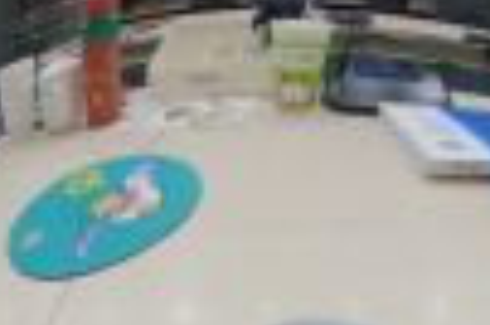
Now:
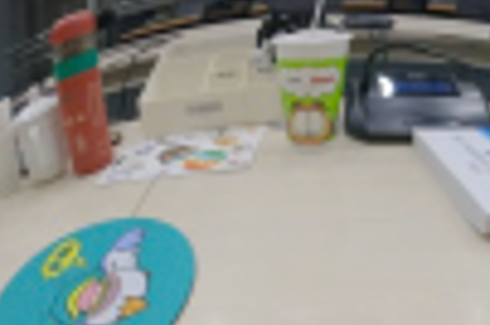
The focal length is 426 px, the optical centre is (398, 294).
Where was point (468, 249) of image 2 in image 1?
[415, 191]
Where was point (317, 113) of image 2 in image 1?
[301, 85]
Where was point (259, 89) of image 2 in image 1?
[252, 65]
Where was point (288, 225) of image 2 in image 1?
[275, 163]
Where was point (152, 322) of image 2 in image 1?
[166, 219]
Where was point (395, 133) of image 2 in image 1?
[364, 106]
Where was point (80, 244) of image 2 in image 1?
[100, 172]
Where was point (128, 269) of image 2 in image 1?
[145, 186]
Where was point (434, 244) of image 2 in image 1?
[388, 181]
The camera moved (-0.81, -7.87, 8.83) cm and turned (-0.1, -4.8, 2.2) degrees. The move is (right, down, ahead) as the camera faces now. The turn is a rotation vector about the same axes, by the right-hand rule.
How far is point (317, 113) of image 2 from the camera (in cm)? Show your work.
Same point in image 1: (301, 85)
Lens distortion: too large to triangulate
Depth by eye ≈ 44.0 cm
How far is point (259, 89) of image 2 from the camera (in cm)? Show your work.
Same point in image 1: (252, 65)
Lens distortion: too large to triangulate
Depth by eye ≈ 51.2 cm
